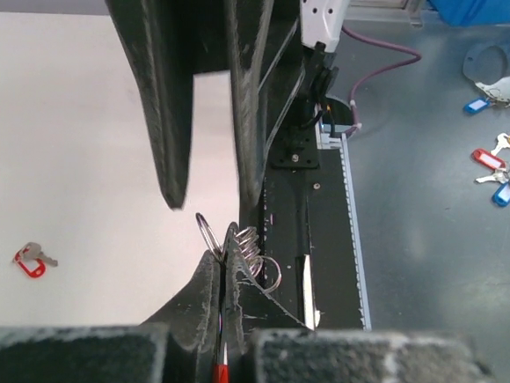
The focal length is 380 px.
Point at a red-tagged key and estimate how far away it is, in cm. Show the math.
Location: (483, 158)
Edge pixels: (473, 152), (507, 168)
Size in the image = sqrt((507 - 473)^2 + (168 - 152)^2) = 38 px
True size: about 5.3 cm
Depth = focal length * true size / size in the image = 380 * 5.3 / 38 = 53.0 cm
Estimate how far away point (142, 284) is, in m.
0.478
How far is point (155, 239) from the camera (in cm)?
50.7
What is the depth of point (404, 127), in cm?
59.9
